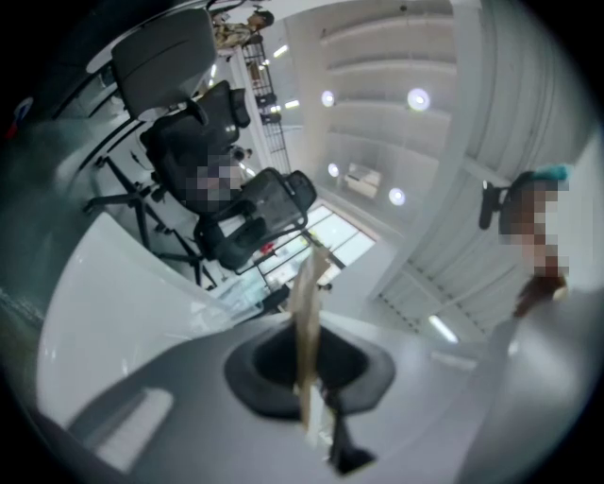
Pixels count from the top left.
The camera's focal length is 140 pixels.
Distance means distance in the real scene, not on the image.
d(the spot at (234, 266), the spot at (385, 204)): 560.0 cm
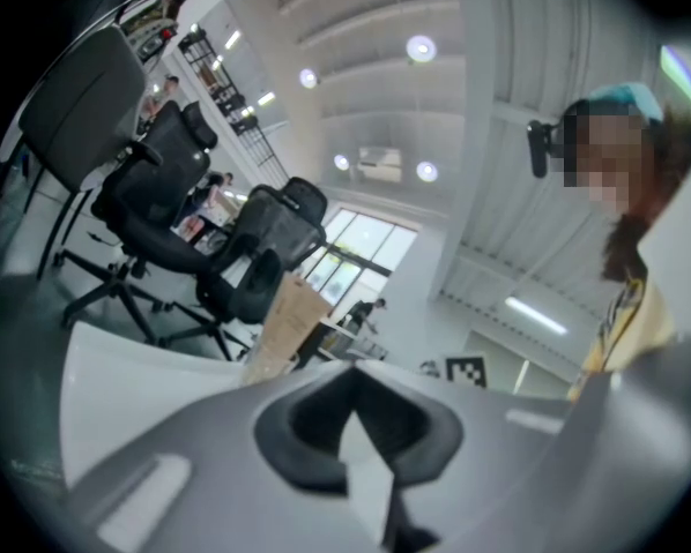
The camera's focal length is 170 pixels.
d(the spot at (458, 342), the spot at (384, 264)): 268.0 cm
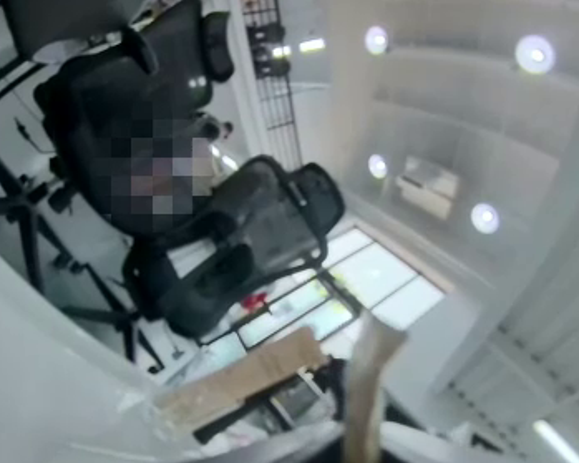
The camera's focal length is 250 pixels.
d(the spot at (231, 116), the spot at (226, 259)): 498.4 cm
